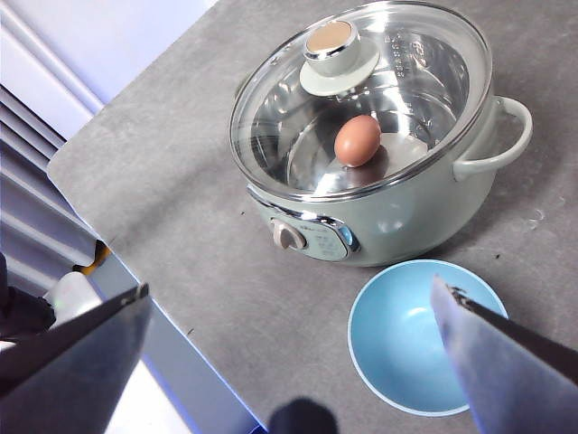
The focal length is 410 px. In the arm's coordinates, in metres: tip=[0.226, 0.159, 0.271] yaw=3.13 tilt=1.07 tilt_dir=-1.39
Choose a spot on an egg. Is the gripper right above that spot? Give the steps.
Egg: at (357, 139)
Spot straight below the gripper: below the picture
Gap right in the picture ≈ 0.010 m
Gap up in the picture ≈ 0.247 m
Picture right, in the arm's axes = (cos(yaw), sin(yaw)) = (cos(3.13), sin(3.13)) = (-1.000, 0.012)
Picture up, in the arm's axes = (-sin(yaw), cos(yaw)) = (-0.012, -1.000)
Move = gap right × picture right + gap up × picture up = 0.010 × (-1.000, 0.012) + 0.247 × (-0.012, -1.000) = (-0.013, -0.247) m
New position = tip + move = (0.226, 0.159) + (-0.013, -0.247) = (0.213, -0.088) m
Distance to move = √((-0.013)² + (-0.247)²) = 0.247 m
Lined up (within 0.02 m)? 0.247 ≥ 0.02, so no
